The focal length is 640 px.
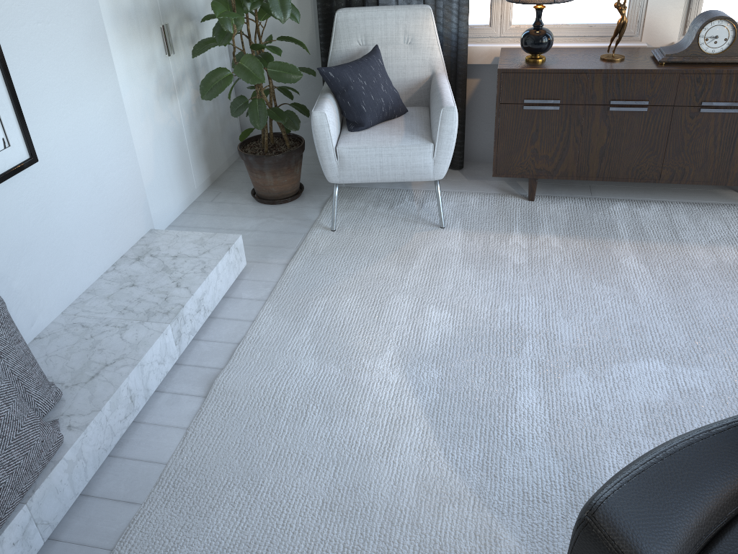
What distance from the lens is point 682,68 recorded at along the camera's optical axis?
8.17 ft

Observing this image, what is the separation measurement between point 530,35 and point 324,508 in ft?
6.56

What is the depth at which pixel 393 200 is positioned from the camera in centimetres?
299

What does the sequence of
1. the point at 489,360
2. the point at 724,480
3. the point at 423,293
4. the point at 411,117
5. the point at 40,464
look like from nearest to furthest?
the point at 724,480
the point at 40,464
the point at 489,360
the point at 423,293
the point at 411,117

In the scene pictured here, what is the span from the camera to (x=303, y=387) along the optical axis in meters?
1.90

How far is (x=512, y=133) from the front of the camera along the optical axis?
2743 mm

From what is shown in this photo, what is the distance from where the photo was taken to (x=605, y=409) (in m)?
1.76

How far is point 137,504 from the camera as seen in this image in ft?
5.17

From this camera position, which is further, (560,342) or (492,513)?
(560,342)

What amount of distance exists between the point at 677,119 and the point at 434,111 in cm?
98

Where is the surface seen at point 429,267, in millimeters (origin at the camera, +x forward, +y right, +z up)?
(2449, 234, -64)

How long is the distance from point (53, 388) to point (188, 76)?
174 cm

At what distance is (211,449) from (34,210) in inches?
35.2

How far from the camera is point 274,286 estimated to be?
7.91ft

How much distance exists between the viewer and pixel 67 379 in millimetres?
1763

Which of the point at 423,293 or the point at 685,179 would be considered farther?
the point at 685,179

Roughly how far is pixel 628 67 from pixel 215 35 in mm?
1675

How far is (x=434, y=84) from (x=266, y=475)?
1.85 meters

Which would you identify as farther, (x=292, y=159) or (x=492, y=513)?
(x=292, y=159)

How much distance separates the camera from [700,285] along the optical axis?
2.26 metres

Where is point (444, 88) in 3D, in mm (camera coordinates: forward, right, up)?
(2685, 317, 685)

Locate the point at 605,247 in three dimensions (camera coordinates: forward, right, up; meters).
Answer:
(2.53, 0.94, 0.02)

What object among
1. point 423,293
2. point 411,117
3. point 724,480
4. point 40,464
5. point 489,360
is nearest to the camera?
point 724,480
